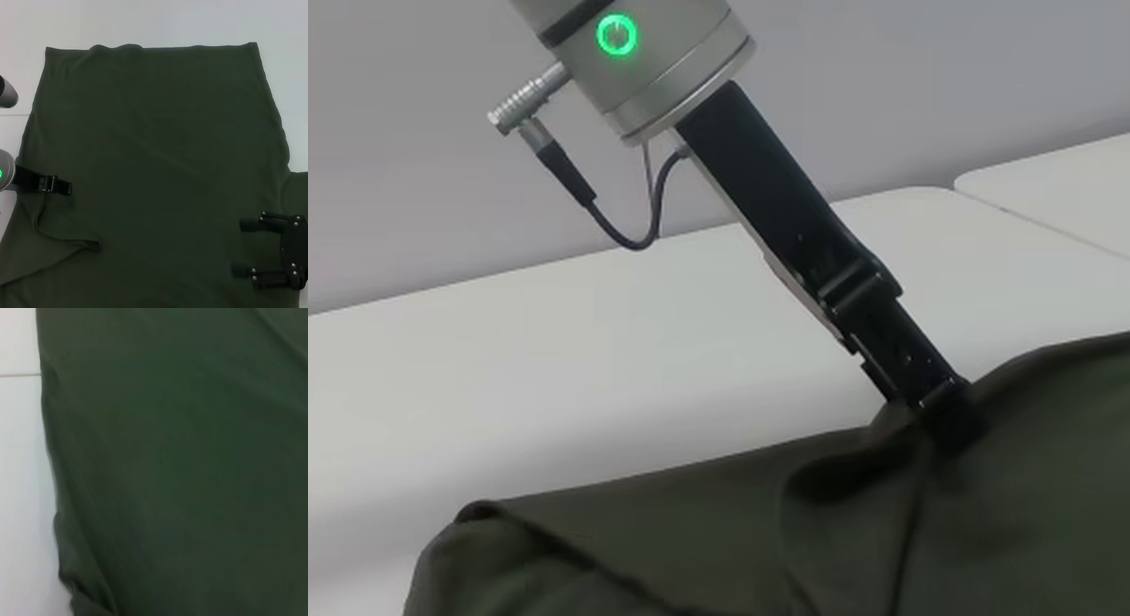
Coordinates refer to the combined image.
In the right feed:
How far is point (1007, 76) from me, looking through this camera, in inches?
Roughly 37.3 inches.
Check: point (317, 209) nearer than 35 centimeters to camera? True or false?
False
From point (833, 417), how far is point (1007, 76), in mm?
436 millimeters or so.
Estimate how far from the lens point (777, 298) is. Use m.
About 0.752 meters from the camera.
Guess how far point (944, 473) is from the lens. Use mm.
Looks like 522 millimeters.
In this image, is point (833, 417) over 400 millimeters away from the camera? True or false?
True
